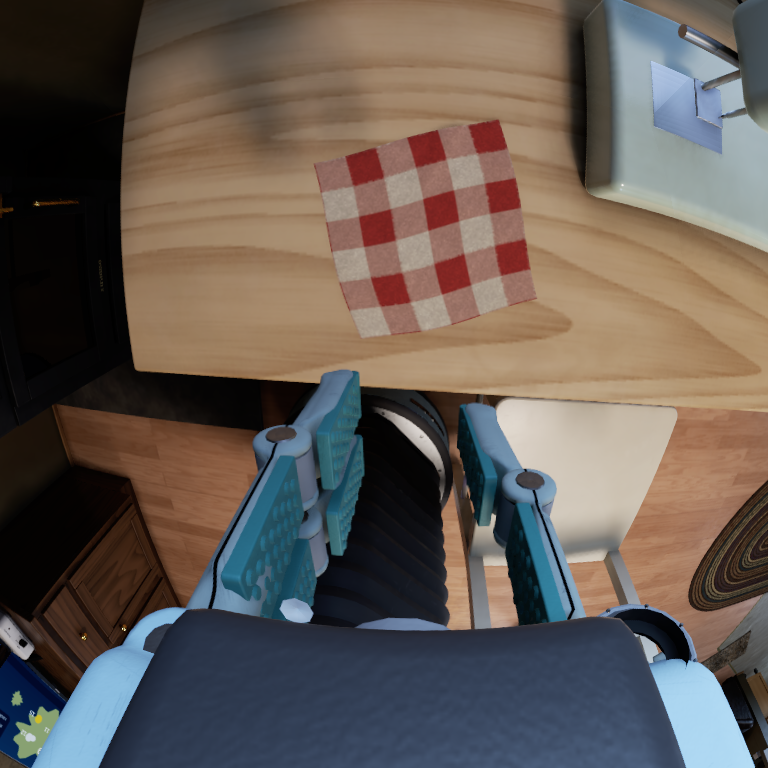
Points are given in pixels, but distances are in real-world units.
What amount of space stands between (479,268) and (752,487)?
2.03m

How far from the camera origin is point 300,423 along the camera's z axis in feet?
0.33

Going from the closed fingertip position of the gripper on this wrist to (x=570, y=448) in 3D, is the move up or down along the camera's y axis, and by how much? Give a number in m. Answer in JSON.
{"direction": "down", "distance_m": 0.105}

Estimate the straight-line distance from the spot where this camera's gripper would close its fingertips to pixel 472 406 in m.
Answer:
0.03

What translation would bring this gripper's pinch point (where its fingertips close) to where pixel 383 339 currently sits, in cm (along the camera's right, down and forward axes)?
(-0.9, -6.1, 20.7)

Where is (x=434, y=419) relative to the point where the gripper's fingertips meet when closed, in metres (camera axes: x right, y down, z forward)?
(0.124, 0.071, 0.893)

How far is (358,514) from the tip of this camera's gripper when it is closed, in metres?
0.52

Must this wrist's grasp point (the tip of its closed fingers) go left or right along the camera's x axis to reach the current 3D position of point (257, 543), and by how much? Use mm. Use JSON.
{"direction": "left", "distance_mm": 30}

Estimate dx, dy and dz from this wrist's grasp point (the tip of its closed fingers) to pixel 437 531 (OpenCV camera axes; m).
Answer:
(0.101, 0.280, 0.629)

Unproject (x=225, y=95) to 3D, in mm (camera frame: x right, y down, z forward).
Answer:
(-141, -256, 261)

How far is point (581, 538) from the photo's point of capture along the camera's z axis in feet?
2.61

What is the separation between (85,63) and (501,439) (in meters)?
1.11

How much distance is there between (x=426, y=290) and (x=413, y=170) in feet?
0.33

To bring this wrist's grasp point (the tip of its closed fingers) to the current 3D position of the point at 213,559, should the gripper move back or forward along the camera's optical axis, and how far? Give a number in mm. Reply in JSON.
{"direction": "back", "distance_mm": 72}

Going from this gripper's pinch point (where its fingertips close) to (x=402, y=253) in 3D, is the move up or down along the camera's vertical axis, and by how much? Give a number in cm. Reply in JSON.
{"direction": "up", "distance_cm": 12.9}

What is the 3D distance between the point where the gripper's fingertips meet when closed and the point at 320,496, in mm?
35

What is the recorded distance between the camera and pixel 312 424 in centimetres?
10.3

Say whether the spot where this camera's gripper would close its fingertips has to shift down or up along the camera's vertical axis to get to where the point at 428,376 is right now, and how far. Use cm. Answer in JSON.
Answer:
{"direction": "up", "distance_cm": 2.9}

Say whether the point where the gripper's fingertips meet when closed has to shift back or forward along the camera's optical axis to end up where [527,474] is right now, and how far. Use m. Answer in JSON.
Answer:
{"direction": "back", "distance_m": 0.035}

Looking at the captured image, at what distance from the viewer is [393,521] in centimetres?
64.6
